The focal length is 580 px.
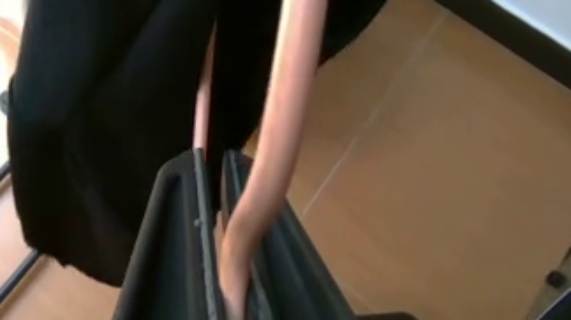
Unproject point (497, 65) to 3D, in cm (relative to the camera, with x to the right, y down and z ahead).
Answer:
(50.5, -22.8, 154.8)

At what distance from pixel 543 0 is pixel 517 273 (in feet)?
2.04

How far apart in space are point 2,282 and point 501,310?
99.7 cm

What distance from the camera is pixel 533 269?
1.31 metres

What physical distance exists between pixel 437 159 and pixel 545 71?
0.39 metres

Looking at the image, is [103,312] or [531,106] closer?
[103,312]

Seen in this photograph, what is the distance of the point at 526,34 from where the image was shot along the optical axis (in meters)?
1.52

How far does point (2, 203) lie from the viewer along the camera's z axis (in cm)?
105.1

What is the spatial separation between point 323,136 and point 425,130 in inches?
9.62

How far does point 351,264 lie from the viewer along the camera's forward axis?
3.980ft

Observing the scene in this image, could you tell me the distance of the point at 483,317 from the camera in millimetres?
1236

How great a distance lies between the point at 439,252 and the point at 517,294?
0.573 ft

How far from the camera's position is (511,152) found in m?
1.44

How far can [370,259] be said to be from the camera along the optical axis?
4.039ft

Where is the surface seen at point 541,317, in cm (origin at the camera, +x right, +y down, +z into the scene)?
(15.7, 10.0, 39.0)

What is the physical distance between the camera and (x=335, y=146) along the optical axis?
1.33 meters

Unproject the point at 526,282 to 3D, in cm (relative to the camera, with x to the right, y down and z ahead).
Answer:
(49.0, 25.8, 129.6)

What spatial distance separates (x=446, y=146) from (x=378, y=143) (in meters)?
0.16

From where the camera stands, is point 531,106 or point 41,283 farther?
point 531,106

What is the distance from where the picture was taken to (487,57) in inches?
61.13
